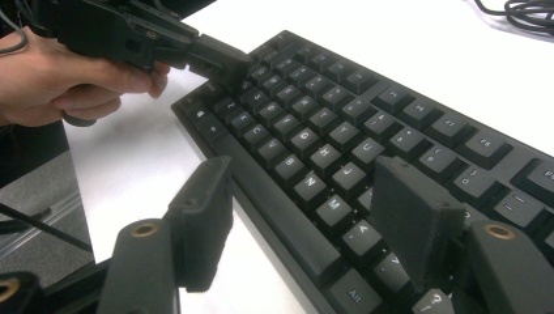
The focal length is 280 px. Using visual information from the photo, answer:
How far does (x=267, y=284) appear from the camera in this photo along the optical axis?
146mm

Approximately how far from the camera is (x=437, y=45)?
22.5 cm

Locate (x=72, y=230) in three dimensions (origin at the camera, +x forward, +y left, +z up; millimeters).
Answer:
(1054, 762, -273)

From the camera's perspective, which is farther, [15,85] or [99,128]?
[99,128]

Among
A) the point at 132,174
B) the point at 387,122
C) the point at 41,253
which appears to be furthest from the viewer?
the point at 41,253

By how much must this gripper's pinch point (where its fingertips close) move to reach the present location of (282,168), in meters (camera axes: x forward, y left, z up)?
(0.050, 0.005, 0.002)

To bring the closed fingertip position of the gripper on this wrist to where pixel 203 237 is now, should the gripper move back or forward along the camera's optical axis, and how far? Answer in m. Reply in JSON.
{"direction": "back", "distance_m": 0.044}

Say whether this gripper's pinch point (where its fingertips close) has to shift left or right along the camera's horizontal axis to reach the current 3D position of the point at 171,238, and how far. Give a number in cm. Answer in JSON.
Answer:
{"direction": "left", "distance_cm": 3.3}

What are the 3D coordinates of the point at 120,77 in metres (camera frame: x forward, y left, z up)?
(0.189, 0.104, 0.054)

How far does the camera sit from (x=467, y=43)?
0.218 meters

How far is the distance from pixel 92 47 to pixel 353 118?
0.165m

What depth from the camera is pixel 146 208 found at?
197 mm

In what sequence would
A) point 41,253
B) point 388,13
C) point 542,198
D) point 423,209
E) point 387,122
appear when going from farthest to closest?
point 41,253 > point 388,13 > point 387,122 > point 542,198 > point 423,209

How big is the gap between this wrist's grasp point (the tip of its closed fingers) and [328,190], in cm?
4.2

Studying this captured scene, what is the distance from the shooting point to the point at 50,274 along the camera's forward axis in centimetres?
97.1

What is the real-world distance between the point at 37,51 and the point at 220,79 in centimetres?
11.4

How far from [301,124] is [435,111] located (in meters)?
0.077

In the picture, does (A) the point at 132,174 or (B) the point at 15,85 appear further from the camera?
(A) the point at 132,174

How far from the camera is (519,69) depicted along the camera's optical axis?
0.621 feet

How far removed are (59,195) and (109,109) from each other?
1.245 m

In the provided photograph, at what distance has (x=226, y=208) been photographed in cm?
8.8

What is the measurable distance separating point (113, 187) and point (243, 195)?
0.393 feet

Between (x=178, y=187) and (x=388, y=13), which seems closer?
(x=178, y=187)

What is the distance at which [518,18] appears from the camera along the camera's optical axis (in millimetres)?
214

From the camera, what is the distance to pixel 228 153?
18.5cm

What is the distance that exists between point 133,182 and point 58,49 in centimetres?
10.1

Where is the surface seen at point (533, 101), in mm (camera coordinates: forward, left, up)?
(172, -158, 35)
